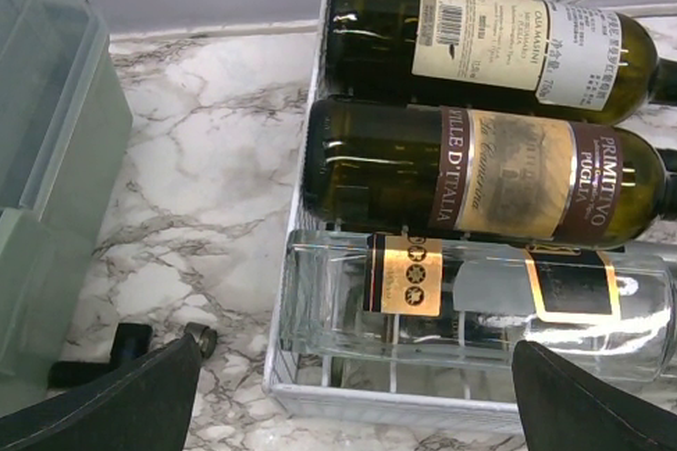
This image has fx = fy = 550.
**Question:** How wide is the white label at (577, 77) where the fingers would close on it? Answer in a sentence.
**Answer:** I'd estimate 1.8 inches.

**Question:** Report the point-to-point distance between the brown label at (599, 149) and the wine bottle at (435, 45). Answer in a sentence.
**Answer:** It comes to 4.4 inches.

